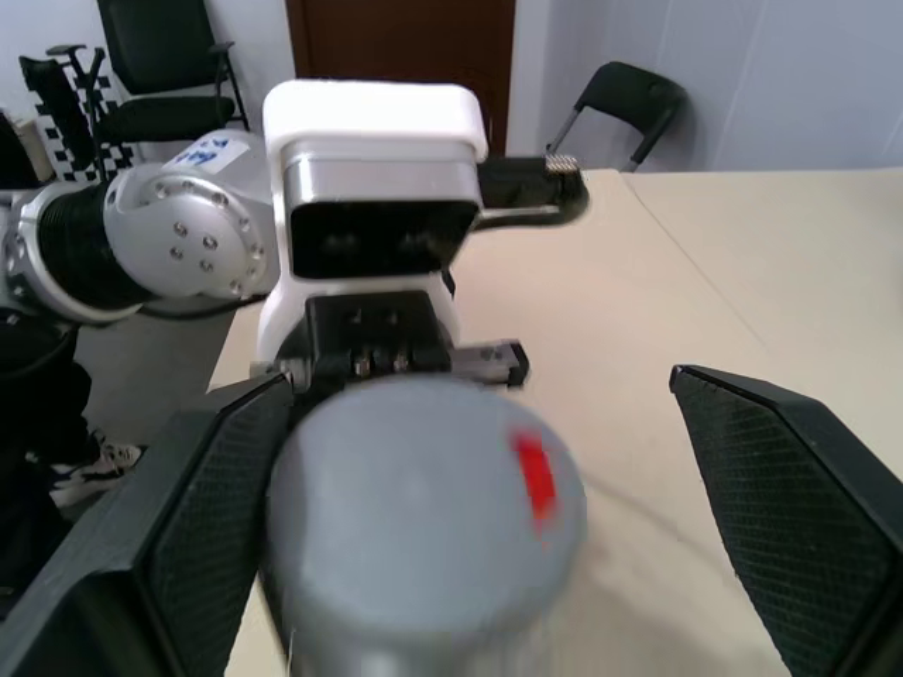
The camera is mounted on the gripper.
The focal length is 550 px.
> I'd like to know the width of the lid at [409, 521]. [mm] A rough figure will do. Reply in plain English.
About 47 millimeters, judging by the image.
